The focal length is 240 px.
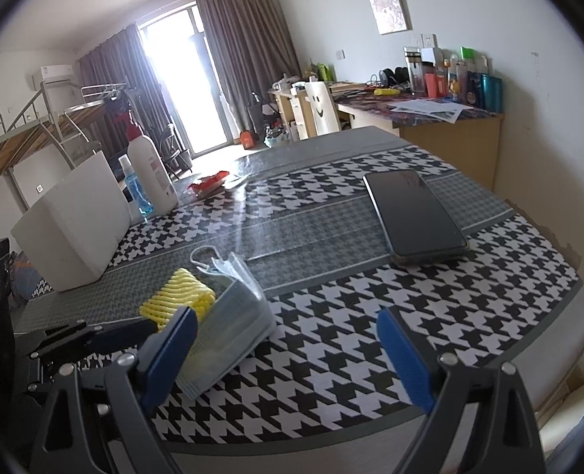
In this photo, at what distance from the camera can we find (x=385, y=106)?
0.682 metres

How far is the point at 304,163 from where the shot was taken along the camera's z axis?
1.313ft

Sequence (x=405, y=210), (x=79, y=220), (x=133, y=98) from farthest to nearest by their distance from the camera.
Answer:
(x=133, y=98)
(x=79, y=220)
(x=405, y=210)

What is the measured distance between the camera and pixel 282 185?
0.352 metres

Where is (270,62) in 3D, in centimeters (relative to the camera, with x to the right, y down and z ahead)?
(-29.9, -257.7, 288.5)

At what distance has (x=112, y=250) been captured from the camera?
32.0 cm

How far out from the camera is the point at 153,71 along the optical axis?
2.518 m

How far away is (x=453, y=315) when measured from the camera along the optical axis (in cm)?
14.0

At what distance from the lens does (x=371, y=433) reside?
0.098m

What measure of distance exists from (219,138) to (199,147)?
1.197ft

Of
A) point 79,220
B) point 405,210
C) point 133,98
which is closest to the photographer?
point 405,210

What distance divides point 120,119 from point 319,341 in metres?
0.419

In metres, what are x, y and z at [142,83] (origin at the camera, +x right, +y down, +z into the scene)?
(-2.201, -2.314, 2.549)

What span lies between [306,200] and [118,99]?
3085 mm

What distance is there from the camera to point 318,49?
2.029m

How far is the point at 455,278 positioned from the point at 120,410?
0.718ft

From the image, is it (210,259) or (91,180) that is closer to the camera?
(210,259)

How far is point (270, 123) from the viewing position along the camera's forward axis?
2.870 m

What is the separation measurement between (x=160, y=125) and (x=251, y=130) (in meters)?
1.412

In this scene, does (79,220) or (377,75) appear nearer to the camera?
(79,220)

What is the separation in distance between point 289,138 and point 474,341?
8.371ft

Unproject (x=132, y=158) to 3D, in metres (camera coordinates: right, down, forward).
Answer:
(-0.256, -0.128, 0.313)

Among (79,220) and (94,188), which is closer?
(79,220)
